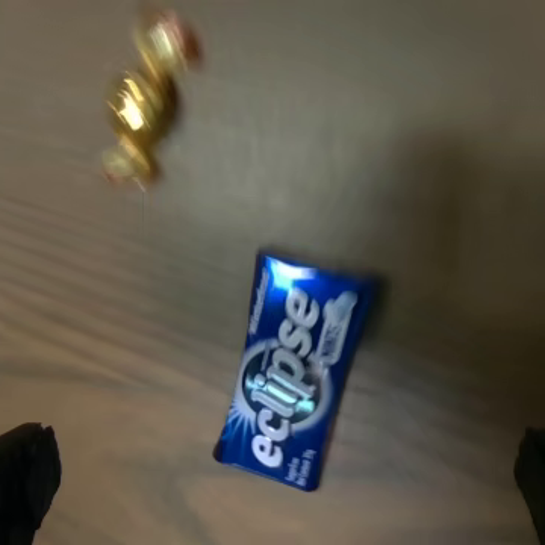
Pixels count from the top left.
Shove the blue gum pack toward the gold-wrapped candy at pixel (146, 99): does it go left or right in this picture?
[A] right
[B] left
[B] left
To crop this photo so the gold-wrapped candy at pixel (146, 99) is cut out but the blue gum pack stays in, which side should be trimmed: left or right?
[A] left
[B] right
[A] left
